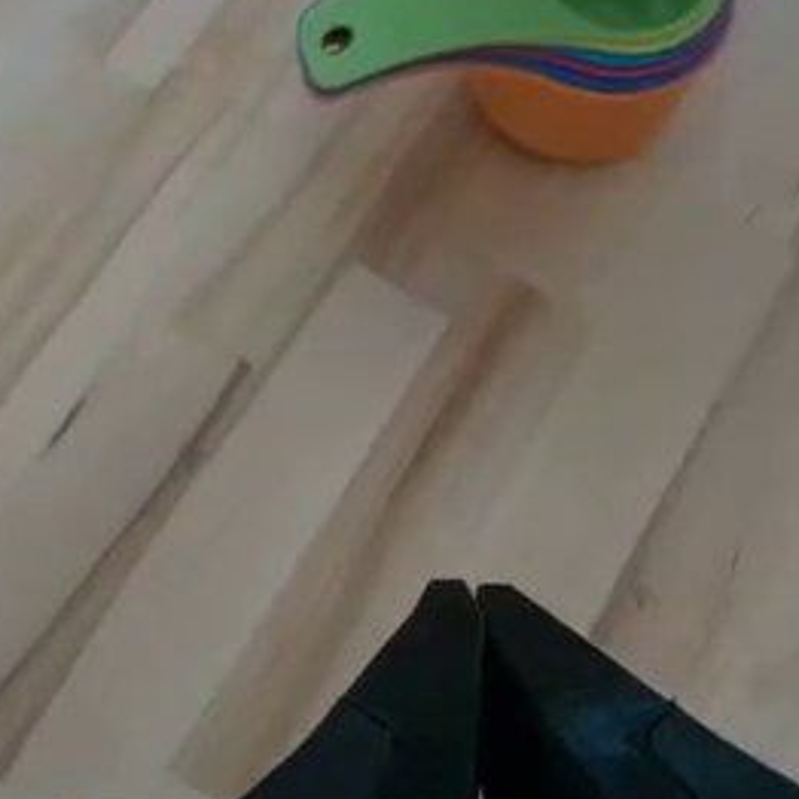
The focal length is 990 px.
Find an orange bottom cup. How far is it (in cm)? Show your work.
Location: (571, 126)
Edge pixels: (484, 113), (667, 122)
Apparent size = sqrt((667 - 484)^2 + (122 - 113)^2) = 183 px
Actual size: about 6.2 cm
Depth = focal length * actual size / apparent size = 990 * 6.2 / 183 = 33.5 cm
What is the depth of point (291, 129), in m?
0.356
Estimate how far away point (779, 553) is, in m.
0.330
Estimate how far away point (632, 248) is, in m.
0.353
